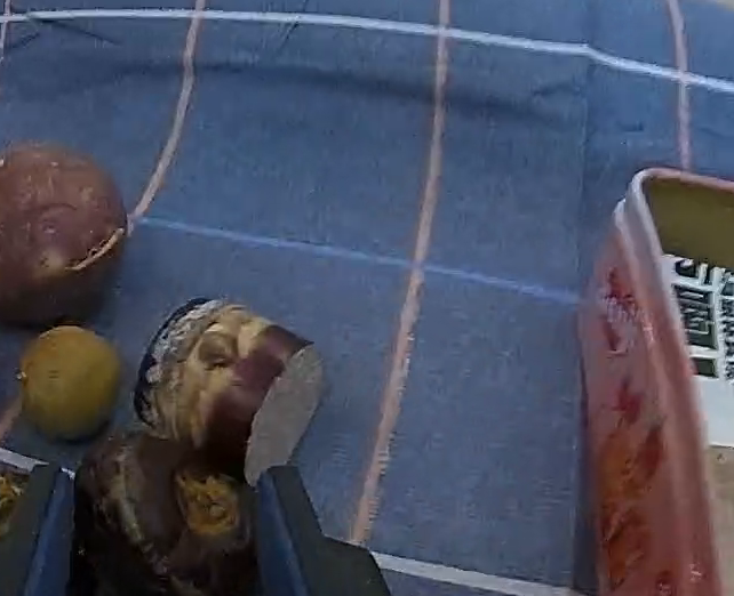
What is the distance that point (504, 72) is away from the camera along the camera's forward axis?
0.230 metres

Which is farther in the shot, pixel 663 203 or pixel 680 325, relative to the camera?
pixel 663 203

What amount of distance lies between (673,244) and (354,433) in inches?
4.27

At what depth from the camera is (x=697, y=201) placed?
0.592 ft

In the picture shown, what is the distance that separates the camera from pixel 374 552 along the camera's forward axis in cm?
14.3

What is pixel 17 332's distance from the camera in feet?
0.574

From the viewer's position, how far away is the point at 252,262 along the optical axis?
0.669ft

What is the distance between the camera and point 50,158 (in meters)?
0.164

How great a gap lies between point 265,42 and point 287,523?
0.189m

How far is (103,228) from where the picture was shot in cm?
16.7

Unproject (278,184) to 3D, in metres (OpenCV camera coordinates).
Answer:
(-0.028, -0.037, 0.227)

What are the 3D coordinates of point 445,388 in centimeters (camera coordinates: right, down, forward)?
(2.0, 2.3, 17.7)

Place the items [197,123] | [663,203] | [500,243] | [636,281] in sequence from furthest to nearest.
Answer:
[197,123] > [500,243] > [663,203] > [636,281]

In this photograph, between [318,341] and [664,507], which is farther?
[318,341]

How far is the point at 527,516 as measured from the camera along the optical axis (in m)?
0.153

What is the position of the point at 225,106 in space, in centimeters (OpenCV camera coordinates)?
(-4.8, -6.8, 23.9)

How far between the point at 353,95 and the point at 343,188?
0.118ft

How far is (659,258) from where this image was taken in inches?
5.85

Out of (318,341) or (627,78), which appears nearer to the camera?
(318,341)

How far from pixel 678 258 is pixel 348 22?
13.6 centimetres

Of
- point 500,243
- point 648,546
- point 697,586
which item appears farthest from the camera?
point 500,243

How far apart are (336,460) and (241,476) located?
27mm

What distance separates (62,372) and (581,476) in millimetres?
125
